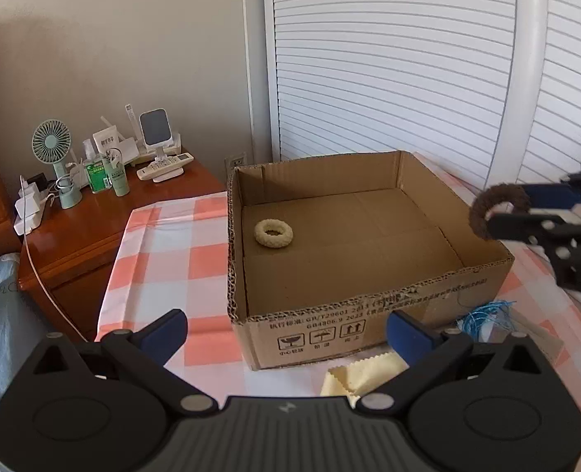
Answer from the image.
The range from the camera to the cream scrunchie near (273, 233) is 36.9 centimeters.
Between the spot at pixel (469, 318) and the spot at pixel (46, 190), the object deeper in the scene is the spot at pixel (46, 190).
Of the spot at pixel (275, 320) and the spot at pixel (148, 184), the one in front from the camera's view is the spot at pixel (275, 320).
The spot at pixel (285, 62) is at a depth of 82.3 centimeters.
